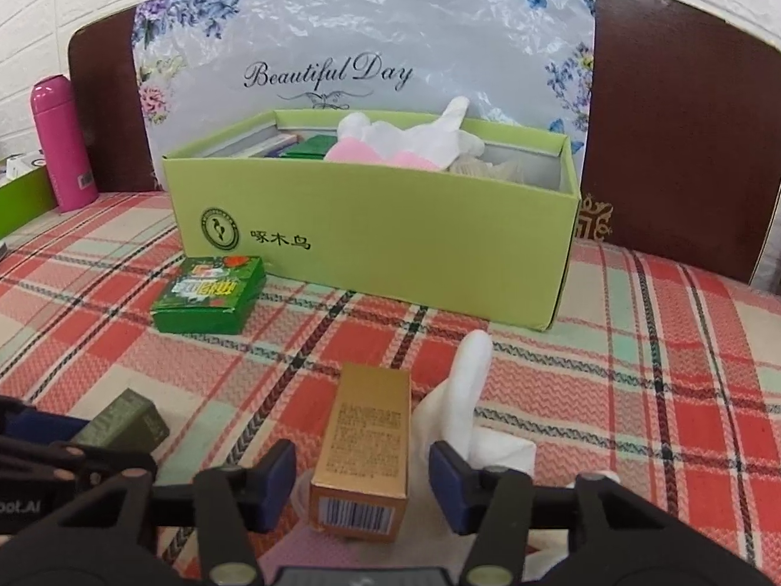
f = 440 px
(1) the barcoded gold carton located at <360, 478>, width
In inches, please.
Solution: 1.0 inches
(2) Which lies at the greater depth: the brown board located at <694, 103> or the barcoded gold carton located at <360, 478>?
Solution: the brown board
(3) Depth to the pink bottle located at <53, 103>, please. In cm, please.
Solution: 39.5 centimeters
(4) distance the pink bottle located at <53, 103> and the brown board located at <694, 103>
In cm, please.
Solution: 69.8 centimeters
